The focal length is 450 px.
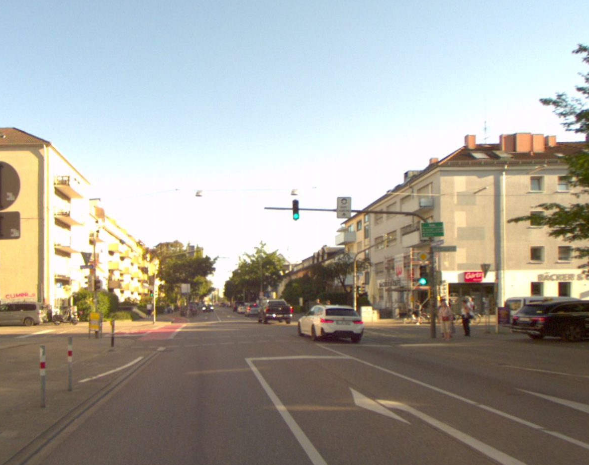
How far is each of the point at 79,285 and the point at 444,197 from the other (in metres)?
35.1

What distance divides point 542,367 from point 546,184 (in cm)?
3347

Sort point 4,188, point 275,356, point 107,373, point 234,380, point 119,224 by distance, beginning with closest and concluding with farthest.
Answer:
point 4,188 < point 234,380 < point 107,373 < point 275,356 < point 119,224

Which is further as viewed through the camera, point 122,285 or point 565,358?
point 122,285

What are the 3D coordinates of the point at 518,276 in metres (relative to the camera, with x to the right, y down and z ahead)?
(17.09, 3.92, 40.25)

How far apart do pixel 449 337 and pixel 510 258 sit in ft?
76.9

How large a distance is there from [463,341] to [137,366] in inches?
508

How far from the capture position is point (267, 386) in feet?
27.8

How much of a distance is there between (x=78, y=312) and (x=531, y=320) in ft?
107

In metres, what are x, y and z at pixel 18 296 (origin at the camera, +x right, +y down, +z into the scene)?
(-24.01, 5.31, 35.16)

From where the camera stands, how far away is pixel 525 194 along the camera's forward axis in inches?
1625

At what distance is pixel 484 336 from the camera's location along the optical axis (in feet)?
69.7

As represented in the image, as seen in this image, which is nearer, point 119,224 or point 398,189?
point 398,189

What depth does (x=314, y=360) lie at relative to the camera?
12.0 meters

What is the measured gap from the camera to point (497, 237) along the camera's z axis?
1590 inches

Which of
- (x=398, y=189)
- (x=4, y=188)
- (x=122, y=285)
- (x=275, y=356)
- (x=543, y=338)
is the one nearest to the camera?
(x=4, y=188)

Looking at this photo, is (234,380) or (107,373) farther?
(107,373)

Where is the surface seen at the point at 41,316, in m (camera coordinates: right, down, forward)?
(-19.73, 6.32, 31.64)

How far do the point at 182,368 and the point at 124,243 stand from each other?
2637 inches

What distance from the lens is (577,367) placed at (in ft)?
38.7

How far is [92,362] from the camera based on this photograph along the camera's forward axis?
11.6 meters

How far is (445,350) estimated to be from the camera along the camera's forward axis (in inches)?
606

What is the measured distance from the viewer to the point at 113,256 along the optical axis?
209 feet
